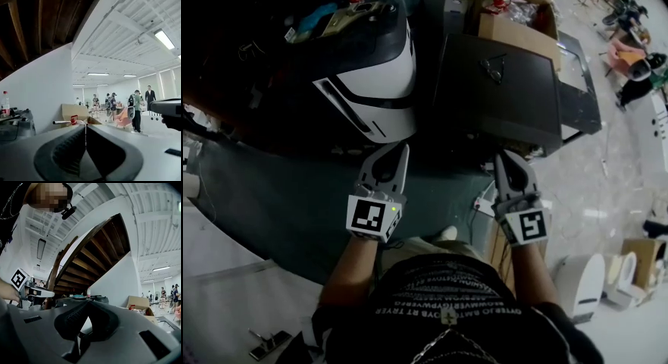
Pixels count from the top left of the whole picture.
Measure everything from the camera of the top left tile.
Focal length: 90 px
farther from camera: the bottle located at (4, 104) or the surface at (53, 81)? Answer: the surface at (53, 81)
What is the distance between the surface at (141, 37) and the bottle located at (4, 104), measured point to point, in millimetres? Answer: 2549 millimetres
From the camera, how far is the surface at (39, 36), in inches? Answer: 38.2 inches
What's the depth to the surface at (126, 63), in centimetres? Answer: 372.3 centimetres
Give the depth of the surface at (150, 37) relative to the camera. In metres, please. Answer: 1.644 metres
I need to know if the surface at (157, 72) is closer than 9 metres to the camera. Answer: yes
